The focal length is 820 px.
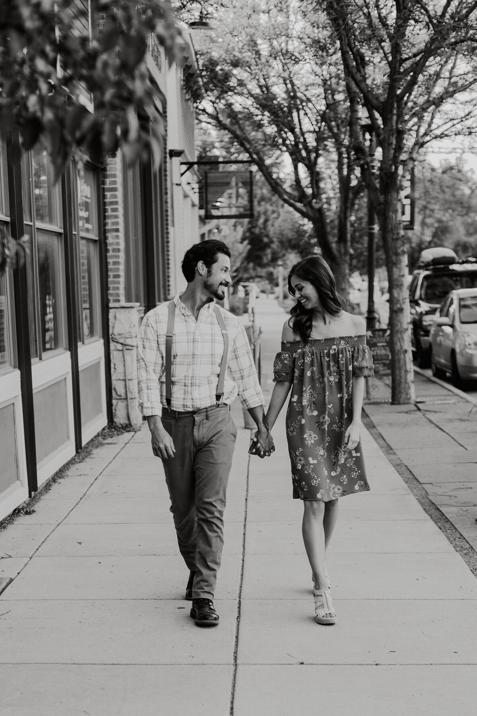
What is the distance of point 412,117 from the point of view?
36.9 feet

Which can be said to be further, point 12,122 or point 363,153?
point 363,153

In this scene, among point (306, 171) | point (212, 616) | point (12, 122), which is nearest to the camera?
point (12, 122)

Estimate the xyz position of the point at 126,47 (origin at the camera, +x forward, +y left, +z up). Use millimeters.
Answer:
(1723, 236, 653)

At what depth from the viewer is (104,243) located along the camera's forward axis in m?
9.76

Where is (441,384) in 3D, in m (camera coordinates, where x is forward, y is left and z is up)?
(14.36, -3.55, -0.46)

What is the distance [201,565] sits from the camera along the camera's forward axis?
411cm

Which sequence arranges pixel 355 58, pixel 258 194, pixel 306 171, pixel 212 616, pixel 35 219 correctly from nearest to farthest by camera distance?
pixel 212 616 → pixel 35 219 → pixel 355 58 → pixel 306 171 → pixel 258 194

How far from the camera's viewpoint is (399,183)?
11.6 m

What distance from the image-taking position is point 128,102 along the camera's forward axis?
1.83 m

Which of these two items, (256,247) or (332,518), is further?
(256,247)

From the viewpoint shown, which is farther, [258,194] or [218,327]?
[258,194]

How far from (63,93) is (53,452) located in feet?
18.0

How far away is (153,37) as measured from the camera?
1041 centimetres

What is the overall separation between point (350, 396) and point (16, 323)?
302 centimetres

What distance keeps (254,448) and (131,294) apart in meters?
6.96

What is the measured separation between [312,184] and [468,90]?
9040 mm

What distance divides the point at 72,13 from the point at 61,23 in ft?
0.80

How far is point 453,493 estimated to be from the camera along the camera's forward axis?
6875mm

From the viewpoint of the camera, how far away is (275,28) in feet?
49.0

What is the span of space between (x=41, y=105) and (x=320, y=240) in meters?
19.7

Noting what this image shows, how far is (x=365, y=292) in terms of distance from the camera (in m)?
59.3

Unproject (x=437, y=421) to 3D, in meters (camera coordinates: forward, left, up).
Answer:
(10.44, -2.54, -0.81)
